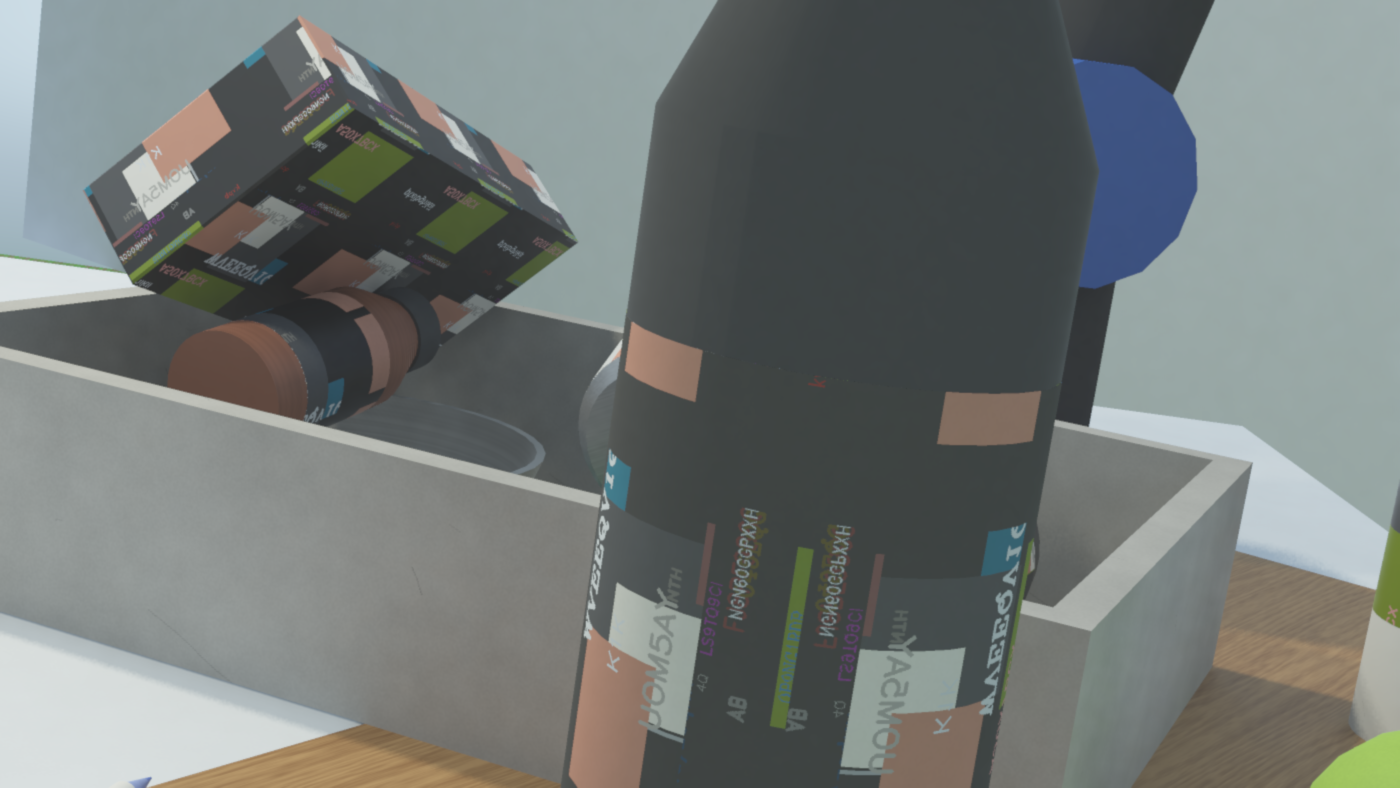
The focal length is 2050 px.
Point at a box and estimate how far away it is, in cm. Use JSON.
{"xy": [324, 193], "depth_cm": 65.1}
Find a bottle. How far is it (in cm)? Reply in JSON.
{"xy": [312, 354], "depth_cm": 64.6}
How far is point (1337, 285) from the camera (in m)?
2.984
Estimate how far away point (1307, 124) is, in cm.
300.2
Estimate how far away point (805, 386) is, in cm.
31.9
